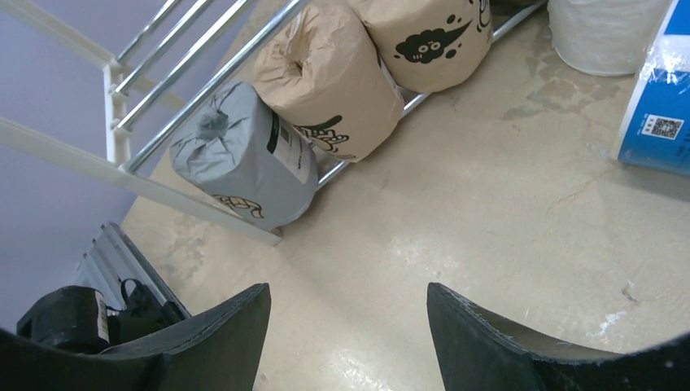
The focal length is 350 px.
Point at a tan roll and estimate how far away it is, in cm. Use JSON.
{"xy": [324, 85], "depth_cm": 26.5}
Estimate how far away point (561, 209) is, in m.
0.285
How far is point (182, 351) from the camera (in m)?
0.070
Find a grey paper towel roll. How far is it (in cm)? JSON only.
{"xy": [240, 155], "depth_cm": 28.8}
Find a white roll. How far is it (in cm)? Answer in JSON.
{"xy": [602, 28], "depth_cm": 25.8}
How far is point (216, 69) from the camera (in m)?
0.654
